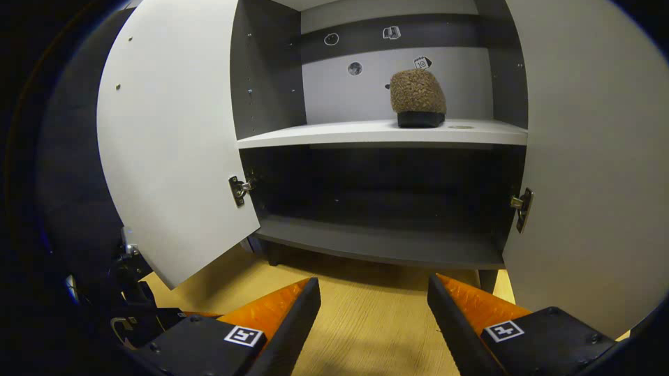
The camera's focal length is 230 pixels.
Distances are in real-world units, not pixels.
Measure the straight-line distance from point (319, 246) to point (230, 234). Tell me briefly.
Straight line: 17.2cm.
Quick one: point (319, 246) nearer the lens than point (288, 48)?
yes
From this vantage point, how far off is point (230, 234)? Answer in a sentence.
That's 37.8cm.
